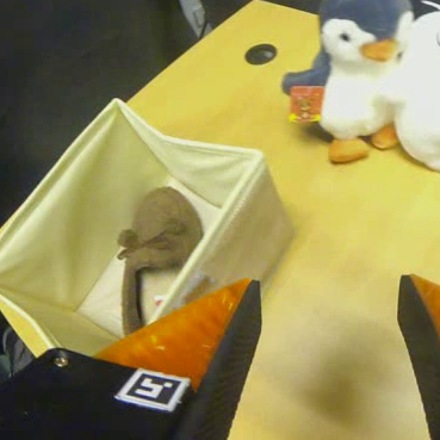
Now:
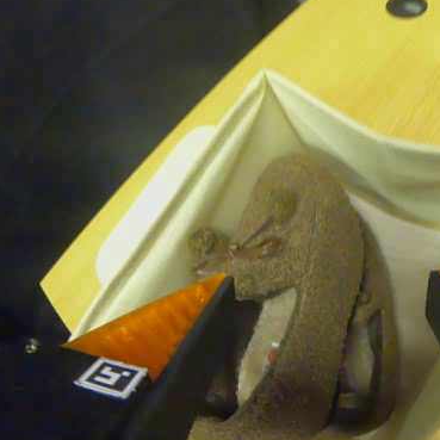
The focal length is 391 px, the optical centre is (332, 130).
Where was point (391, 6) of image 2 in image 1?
[249, 54]
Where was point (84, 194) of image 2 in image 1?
[12, 206]
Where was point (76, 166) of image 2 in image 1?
[7, 180]
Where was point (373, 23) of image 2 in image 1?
[232, 67]
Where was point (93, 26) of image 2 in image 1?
[27, 61]
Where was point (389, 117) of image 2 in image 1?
[225, 140]
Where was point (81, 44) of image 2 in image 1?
[17, 76]
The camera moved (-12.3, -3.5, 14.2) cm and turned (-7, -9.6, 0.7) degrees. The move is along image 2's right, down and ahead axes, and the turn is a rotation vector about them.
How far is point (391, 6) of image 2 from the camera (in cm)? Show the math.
Same point in image 1: (249, 54)
Lens distortion: too large to triangulate
Depth by eye: about 53.5 cm
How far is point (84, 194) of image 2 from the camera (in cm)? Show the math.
Same point in image 1: (12, 206)
Lens distortion: too large to triangulate
Depth by eye: about 77.3 cm
